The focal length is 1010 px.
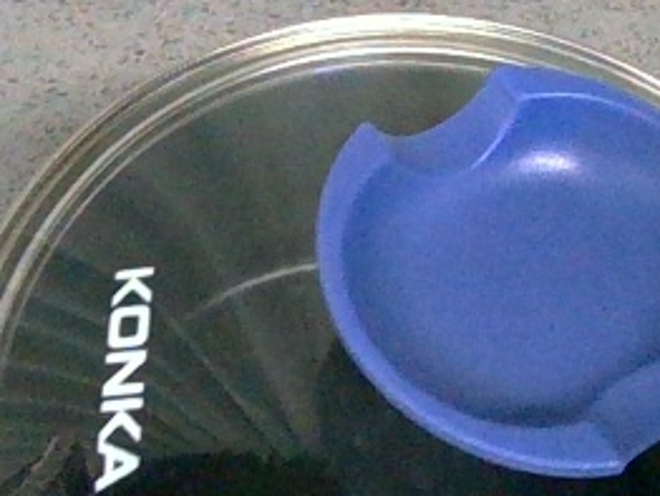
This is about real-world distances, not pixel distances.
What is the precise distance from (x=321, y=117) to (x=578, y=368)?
0.088 meters

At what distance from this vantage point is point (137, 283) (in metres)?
0.178

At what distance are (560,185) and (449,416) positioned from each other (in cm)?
4.5

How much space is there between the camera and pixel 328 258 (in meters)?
0.126

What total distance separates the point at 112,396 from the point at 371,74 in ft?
0.272

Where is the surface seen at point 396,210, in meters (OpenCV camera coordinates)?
(0.009, -0.005, 0.136)

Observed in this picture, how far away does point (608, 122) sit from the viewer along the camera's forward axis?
0.475 feet

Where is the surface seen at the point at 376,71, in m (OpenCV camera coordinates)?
(0.010, -0.036, 0.205)

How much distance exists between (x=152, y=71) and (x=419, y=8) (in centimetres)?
9.2

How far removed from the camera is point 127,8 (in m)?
0.323

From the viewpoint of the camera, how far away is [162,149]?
18.9 cm

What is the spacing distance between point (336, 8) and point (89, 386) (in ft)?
0.653

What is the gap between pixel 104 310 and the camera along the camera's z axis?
174 mm

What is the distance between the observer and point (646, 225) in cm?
14.1

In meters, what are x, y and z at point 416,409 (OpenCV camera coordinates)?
(0.010, 0.019, 0.116)

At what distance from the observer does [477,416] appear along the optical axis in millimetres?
123

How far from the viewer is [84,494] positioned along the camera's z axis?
4.02 inches

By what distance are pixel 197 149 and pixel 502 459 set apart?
3.89 inches
